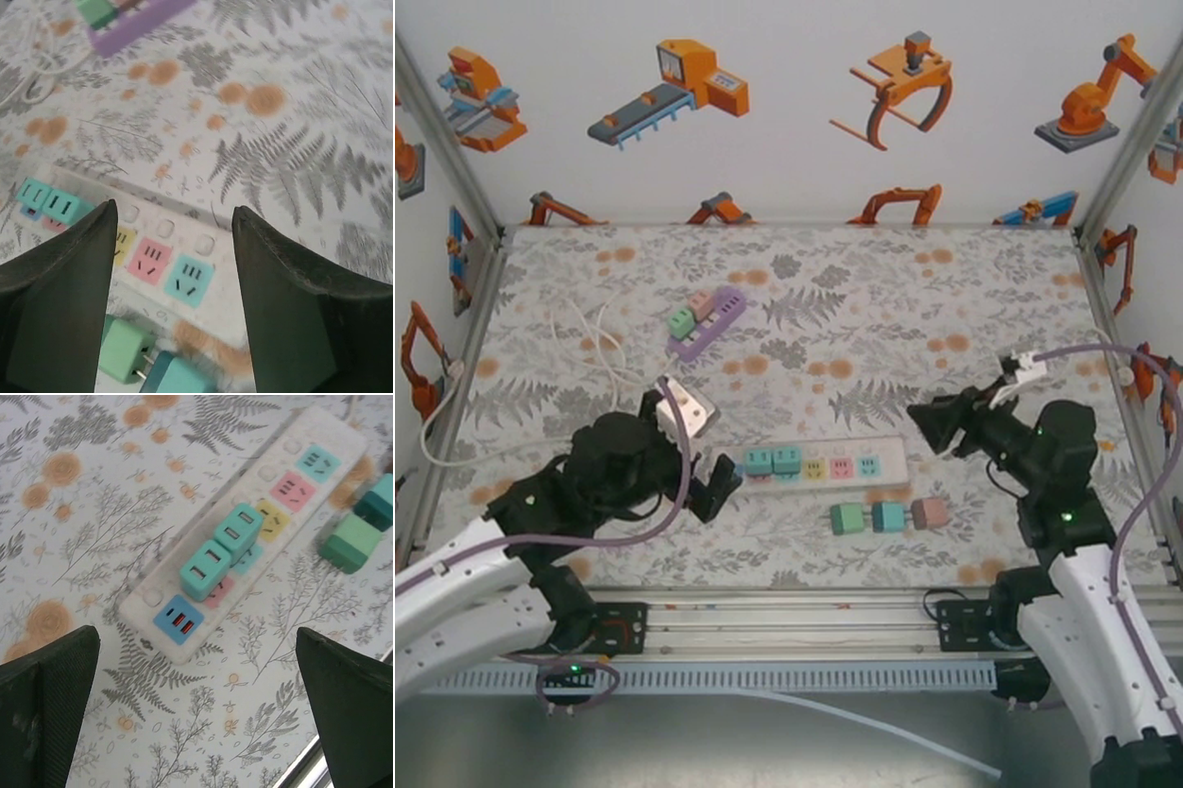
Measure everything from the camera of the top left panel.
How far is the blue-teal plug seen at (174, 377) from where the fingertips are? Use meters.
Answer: 0.186
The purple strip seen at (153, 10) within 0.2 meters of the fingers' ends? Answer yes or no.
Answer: no
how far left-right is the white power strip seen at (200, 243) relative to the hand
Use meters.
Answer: right 0.020
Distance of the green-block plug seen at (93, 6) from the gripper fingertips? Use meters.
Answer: 0.435
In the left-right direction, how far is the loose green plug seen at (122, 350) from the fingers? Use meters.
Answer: left 0.044
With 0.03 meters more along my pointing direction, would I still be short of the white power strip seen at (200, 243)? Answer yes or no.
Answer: yes
